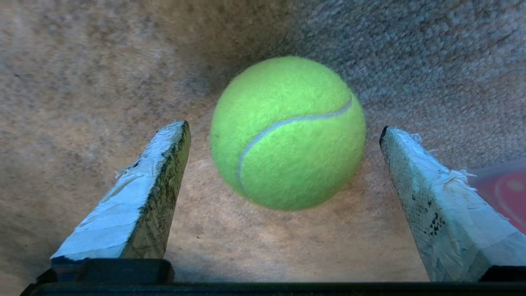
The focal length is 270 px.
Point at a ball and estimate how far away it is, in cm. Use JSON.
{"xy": [287, 133], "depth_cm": 9.1}
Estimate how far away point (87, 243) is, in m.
0.065
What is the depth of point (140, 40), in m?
0.130
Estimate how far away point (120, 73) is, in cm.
14.4
